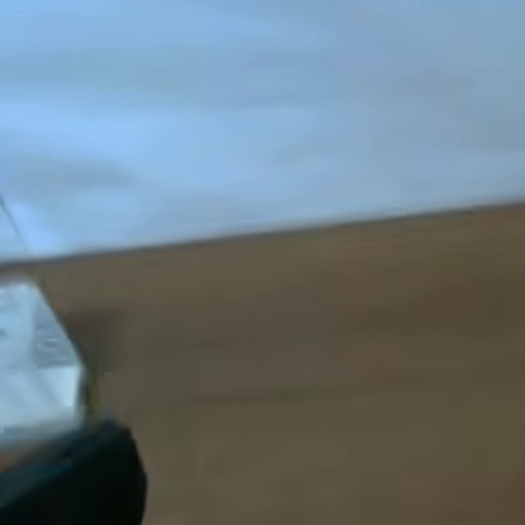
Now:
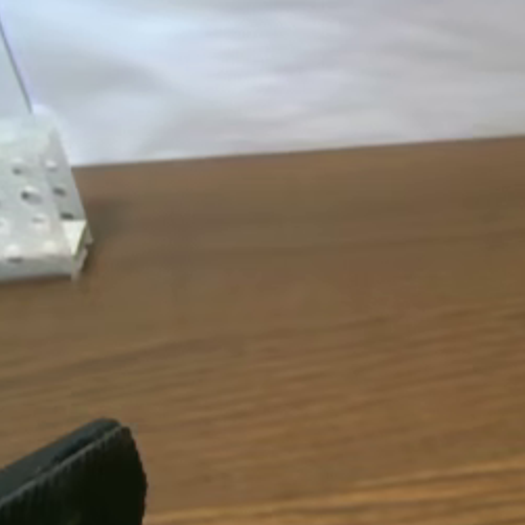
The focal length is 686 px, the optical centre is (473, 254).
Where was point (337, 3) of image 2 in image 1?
[326, 93]
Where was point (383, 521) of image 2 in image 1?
out of view
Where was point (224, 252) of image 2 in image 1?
[224, 394]
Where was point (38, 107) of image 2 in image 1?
[14, 208]
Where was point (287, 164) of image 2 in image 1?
[280, 251]
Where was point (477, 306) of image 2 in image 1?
[479, 473]
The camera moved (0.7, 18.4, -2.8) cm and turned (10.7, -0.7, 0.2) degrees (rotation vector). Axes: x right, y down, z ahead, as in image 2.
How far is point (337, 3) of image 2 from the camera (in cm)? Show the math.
Same point in image 1: (326, 93)
Lens distortion: small
Without the rotation = (326, 93) rotated by (-10.7, 0.7, -0.2) degrees = (338, 225)
Parallax in y = 225 - 3 = 222 px
Pixels from centre = 225 - 254 = -29 px
Depth = (focal length * move down - pixels from centre * move ahead) / parallax = (686 * 18.4 - (-29) * (-2.8)) / 222 = (12622.4 - 81.2) / 222 = 12541.2 / 222 = 56.5 cm
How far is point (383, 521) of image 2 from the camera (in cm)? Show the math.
Same point in image 1: out of view, so can't triangulate
Estimated depth: about 29.1 cm
